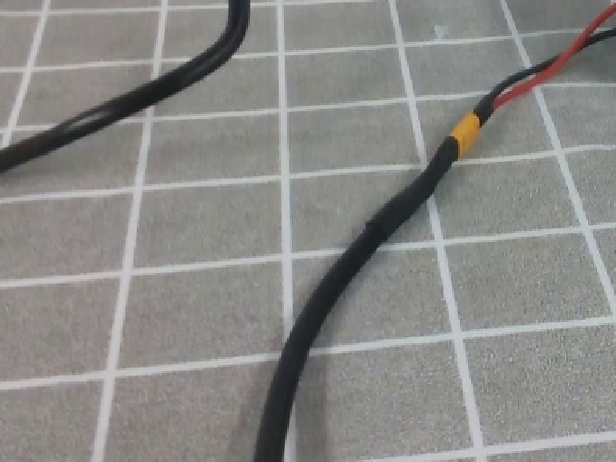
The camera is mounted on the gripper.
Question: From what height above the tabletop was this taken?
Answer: around 8.4 inches

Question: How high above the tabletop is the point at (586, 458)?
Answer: around 0.0 inches

